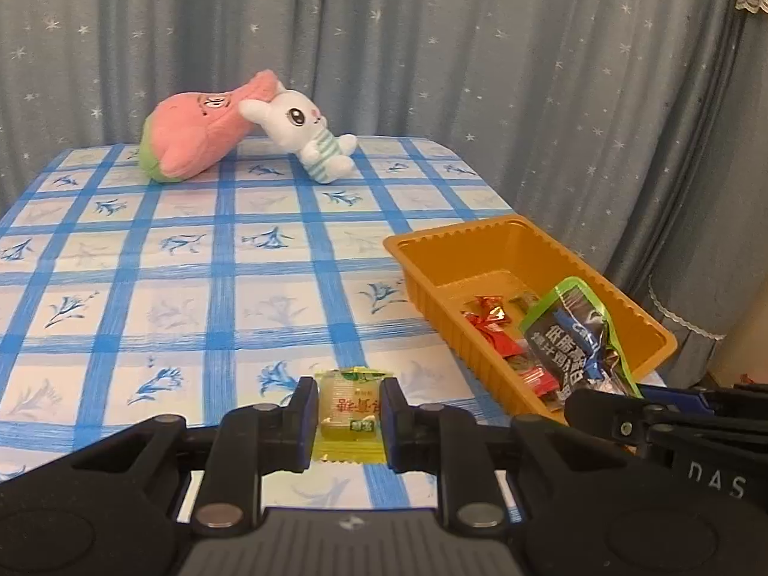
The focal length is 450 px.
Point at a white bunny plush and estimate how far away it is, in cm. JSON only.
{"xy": [303, 131], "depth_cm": 62.9}
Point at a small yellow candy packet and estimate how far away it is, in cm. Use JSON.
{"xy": [349, 423], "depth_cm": 13.1}
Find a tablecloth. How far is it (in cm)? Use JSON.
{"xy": [219, 284], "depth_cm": 48.3}
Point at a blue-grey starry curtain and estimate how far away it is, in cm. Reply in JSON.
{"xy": [423, 20], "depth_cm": 83.1}
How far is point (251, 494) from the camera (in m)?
0.07
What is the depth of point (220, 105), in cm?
63.1
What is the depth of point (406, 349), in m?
0.43
